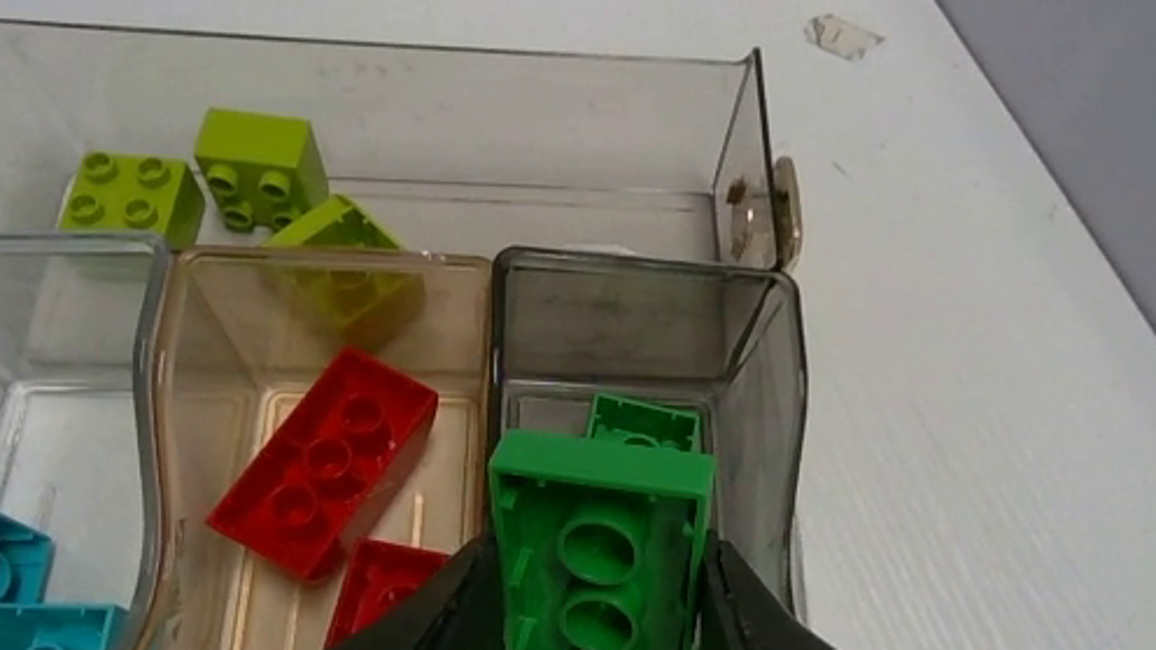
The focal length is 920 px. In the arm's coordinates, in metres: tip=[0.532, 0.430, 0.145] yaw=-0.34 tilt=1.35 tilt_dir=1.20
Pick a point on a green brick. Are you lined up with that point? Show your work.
Green brick: at (602, 518)
Spot straight below the gripper: (603, 562)
Gap right in the image ≈ -0.002 m
Gap up in the image ≈ -0.001 m
Image right, in the arm's axes = (cos(yaw), sin(yaw)) = (cos(-0.34), sin(-0.34)) = (0.943, -0.333)
Image up, in the arm's axes = (-sin(yaw), cos(yaw)) = (0.333, 0.943)
Move = gap right × image right + gap up × image up = -0.002 × (0.943, -0.333) + (-0.001) × (0.333, 0.943) = (-0.002, 0.000) m
New position = tip + move = (0.532, 0.430) + (-0.002, 0.000) = (0.530, 0.430) m
Distance to move = √((-0.002)² + 0.000²) = 0.002 m
Lined up (within 0.02 m)? 0.002 < 0.02, so yes
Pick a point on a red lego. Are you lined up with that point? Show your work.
Red lego: at (322, 481)
Spot straight below the gripper: (603, 562)
Gap right in the image ≈ -0.069 m
Gap up in the image ≈ 0.052 m
Image right, in the arm's axes = (cos(yaw), sin(yaw)) = (cos(-0.34), sin(-0.34)) = (0.943, -0.333)
Image up, in the arm's axes = (-sin(yaw), cos(yaw)) = (0.333, 0.943)
Move = gap right × image right + gap up × image up = -0.069 × (0.943, -0.333) + 0.052 × (0.333, 0.943) = (-0.048, 0.072) m
New position = tip + move = (0.532, 0.430) + (-0.048, 0.072) = (0.484, 0.502) m
Distance to move = √((-0.048)² + 0.072²) = 0.087 m
Lined up (within 0.02 m)? 0.087 ≥ 0.02, so no
